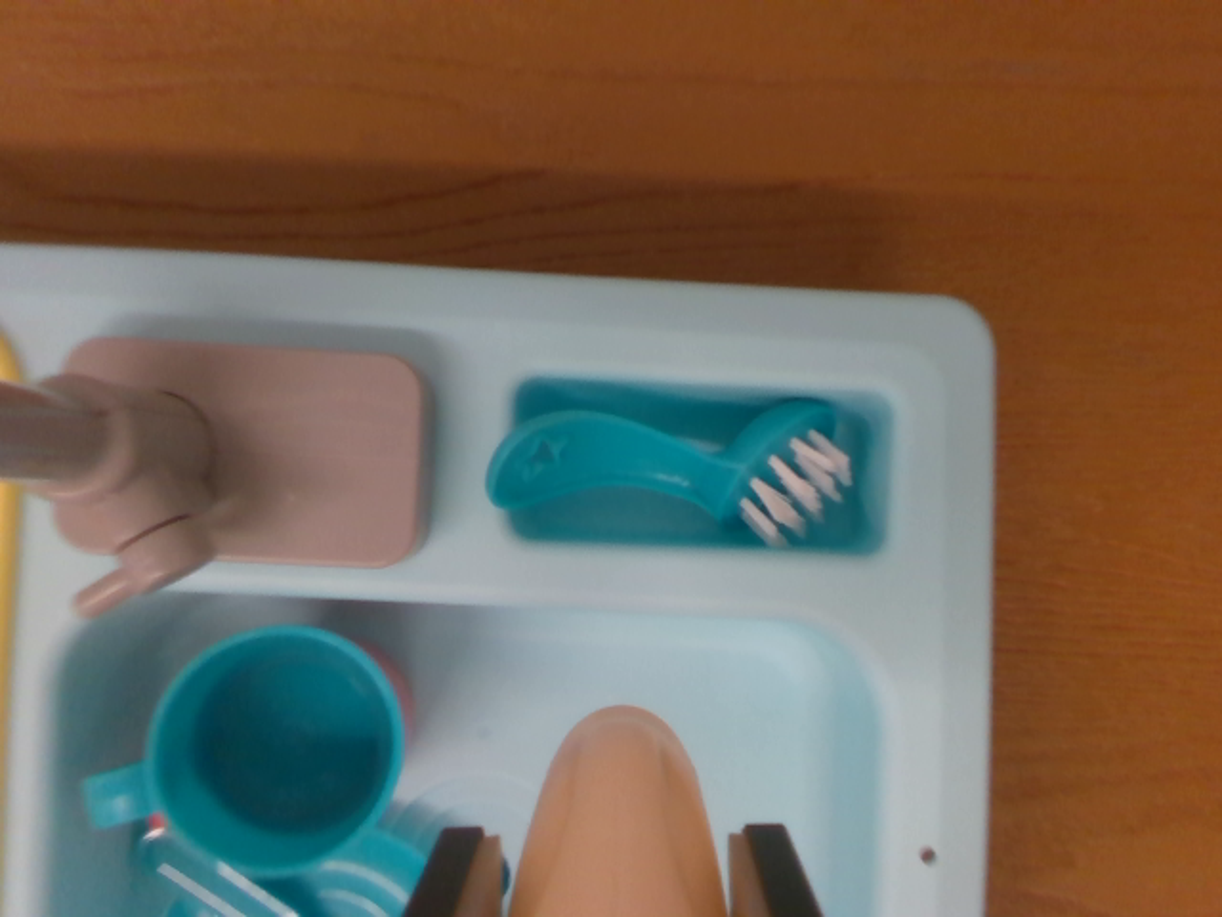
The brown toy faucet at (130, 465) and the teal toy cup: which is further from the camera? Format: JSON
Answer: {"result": "teal toy cup"}
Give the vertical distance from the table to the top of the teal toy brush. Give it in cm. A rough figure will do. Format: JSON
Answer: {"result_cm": 11}
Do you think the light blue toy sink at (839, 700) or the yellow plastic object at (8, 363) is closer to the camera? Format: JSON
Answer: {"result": "yellow plastic object"}
